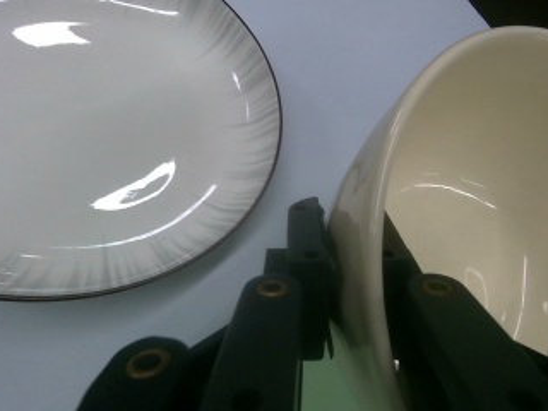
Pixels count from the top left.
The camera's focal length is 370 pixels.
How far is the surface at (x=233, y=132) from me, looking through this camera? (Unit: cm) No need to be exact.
20 centimetres.
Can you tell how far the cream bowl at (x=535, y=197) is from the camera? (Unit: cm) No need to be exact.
12 centimetres.
